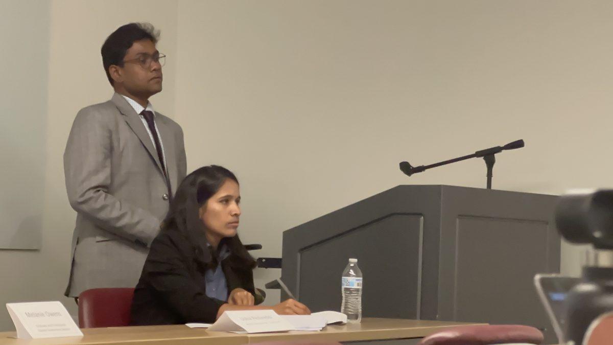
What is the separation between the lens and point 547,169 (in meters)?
7.77

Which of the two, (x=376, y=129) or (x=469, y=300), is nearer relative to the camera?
(x=469, y=300)

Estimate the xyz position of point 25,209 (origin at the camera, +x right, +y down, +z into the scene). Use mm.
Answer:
(-1392, 182, 8109)

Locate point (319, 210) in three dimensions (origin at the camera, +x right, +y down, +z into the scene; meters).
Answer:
(0.07, 0.22, 9.26)

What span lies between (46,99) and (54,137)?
0.21 meters

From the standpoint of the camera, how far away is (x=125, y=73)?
259 inches

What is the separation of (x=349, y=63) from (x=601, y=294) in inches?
318

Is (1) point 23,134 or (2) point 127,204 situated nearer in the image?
(2) point 127,204

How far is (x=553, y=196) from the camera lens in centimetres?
626

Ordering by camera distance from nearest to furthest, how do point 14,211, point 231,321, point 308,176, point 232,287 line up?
point 231,321, point 232,287, point 14,211, point 308,176

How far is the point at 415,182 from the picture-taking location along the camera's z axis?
8.52 m

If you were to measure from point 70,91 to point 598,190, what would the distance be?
7.71m

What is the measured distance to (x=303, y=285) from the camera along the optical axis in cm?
637

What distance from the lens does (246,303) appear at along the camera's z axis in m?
5.03

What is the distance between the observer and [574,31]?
7.78m

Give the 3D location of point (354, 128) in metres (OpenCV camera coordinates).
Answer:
(0.27, -0.25, 9.12)

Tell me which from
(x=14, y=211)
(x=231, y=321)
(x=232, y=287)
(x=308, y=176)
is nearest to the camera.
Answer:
(x=231, y=321)

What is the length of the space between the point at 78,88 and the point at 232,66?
1460 millimetres

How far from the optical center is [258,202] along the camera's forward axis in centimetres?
981

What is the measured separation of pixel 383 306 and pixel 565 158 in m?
2.23

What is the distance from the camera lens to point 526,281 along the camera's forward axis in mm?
6004

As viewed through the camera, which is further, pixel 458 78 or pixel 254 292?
pixel 458 78

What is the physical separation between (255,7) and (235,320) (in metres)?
6.48
